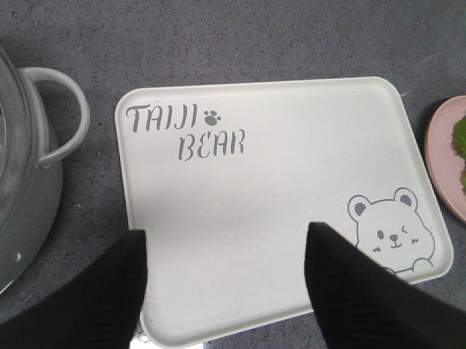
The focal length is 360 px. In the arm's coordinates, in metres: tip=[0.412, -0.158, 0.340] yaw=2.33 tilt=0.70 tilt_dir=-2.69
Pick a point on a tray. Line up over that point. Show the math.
Tray: pixel (230, 166)
Spot straight below the gripper: (153, 258)
Offset right in the image ≈ 0.079 m
Offset up in the image ≈ 0.099 m
Image right, in the arm's axes = (cos(yaw), sin(yaw)) = (cos(2.33), sin(2.33)) = (-0.688, 0.725)
Image up, in the arm's axes = (-sin(yaw), cos(yaw)) = (-0.725, -0.688)
Move = offset right · image right + offset up · image up = 0.079 · (-0.688, 0.725) + 0.099 · (-0.725, -0.688) = (-0.126, -0.011) m
New position = tip + move = (0.412, -0.158) + (-0.126, -0.011) = (0.286, -0.169) m
Length of the move = √((-0.126)² + (-0.011)²) = 0.126 m
Lined up before moving (within 0.02 m)? 0.126 ≥ 0.02, so no
